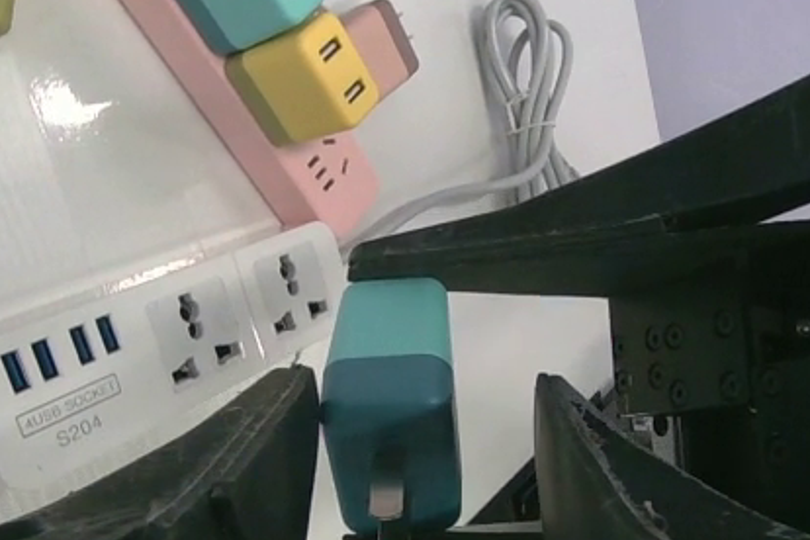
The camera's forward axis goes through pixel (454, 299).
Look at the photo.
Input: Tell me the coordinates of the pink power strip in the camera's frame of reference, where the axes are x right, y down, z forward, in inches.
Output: [-2.3, -2.1, 13.2]
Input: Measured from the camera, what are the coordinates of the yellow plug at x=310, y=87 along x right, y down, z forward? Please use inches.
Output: [-2.1, -3.1, 11.1]
